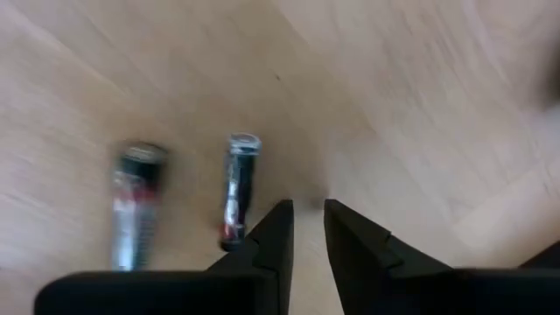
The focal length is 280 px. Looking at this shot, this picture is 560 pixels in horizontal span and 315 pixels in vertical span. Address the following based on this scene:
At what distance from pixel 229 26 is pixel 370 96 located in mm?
51

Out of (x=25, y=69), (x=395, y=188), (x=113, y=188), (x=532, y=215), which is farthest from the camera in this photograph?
(x=532, y=215)

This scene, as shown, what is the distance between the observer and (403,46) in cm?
9.1

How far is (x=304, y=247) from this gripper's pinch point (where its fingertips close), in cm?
2.6

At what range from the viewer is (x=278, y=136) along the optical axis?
0.321ft

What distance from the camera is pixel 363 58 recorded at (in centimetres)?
9.0

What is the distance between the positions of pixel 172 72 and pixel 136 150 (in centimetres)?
2.8

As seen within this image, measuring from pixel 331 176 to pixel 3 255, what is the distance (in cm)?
12.1

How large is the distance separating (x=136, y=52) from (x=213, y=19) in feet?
0.075

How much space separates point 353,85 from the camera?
0.094 metres

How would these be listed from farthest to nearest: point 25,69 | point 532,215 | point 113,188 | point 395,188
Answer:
point 532,215 > point 395,188 > point 113,188 > point 25,69

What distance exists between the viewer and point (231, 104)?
0.293 ft

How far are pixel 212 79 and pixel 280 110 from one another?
2.3 centimetres

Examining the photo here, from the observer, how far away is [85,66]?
3.03 inches

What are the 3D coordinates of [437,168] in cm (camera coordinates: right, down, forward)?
(6.5, 0.4, 11.8)

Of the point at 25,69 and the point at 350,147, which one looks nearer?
the point at 25,69

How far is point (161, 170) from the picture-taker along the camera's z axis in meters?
0.096

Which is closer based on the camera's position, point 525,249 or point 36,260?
point 36,260

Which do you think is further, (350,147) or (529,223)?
(529,223)

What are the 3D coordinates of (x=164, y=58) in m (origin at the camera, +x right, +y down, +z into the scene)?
(-0.033, -0.028, 0.080)

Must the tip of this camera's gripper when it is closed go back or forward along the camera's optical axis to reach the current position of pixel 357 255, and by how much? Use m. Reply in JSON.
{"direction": "back", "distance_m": 0.037}

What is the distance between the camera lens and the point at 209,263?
0.119m

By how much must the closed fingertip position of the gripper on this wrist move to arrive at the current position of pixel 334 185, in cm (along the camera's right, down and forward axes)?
(1.0, -0.8, 0.3)

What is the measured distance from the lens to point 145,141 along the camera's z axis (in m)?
0.090

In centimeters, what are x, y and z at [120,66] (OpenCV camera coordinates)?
(-4.5, -2.6, 7.8)

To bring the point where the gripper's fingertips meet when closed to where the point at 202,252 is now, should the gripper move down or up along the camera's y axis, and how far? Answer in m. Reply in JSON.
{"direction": "down", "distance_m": 0.020}

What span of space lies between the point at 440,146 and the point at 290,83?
0.067 metres
